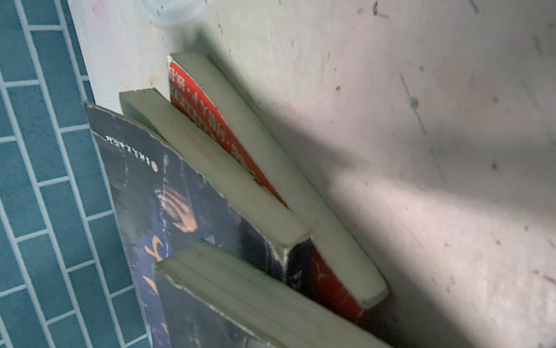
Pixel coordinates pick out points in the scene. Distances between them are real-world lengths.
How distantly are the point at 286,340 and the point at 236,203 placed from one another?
2.04 inches

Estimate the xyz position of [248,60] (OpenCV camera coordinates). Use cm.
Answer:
(-1.1, -4.6, 16.3)

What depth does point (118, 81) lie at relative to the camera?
0.397 meters

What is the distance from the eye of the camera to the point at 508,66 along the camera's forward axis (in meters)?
0.071

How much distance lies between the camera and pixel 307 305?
0.365ft

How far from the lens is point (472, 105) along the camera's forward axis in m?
0.080

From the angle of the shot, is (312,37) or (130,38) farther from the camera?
(130,38)

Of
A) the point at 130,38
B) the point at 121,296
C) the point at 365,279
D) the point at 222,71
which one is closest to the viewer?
the point at 365,279

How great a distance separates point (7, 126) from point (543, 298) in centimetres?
62.7

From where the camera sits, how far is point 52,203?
583mm

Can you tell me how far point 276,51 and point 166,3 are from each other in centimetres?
11.9

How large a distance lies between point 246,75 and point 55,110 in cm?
49.5

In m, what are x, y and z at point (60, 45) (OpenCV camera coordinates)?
(-0.290, -0.164, 0.562)

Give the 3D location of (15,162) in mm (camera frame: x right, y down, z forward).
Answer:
(-340, -14, 557)

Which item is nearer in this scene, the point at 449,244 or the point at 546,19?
the point at 546,19

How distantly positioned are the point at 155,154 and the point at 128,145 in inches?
0.98

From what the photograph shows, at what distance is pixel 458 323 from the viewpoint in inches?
3.80

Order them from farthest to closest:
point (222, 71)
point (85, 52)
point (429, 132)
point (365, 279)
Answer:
1. point (85, 52)
2. point (222, 71)
3. point (365, 279)
4. point (429, 132)

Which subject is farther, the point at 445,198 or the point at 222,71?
the point at 222,71

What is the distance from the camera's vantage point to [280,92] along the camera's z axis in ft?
0.486

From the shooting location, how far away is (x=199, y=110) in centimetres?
18.3

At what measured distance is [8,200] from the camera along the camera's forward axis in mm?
558

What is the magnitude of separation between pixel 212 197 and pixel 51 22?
0.529 metres
